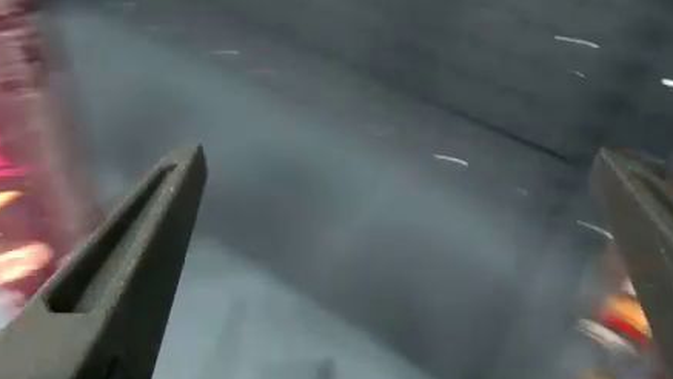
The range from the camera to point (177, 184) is 106 millimeters.
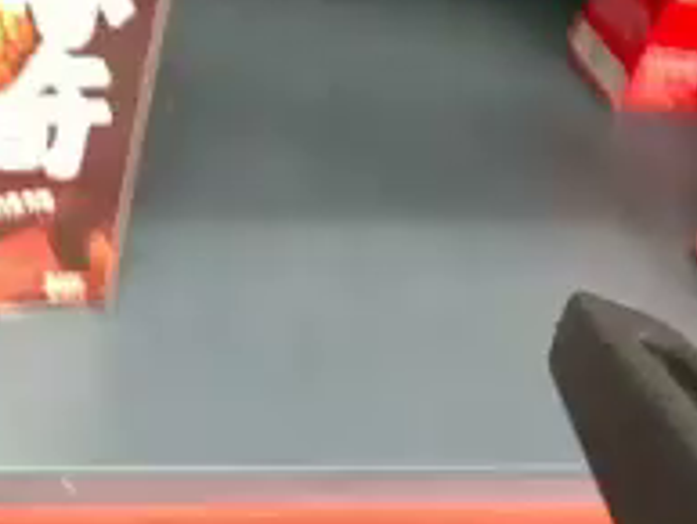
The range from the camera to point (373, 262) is 377 millimeters.
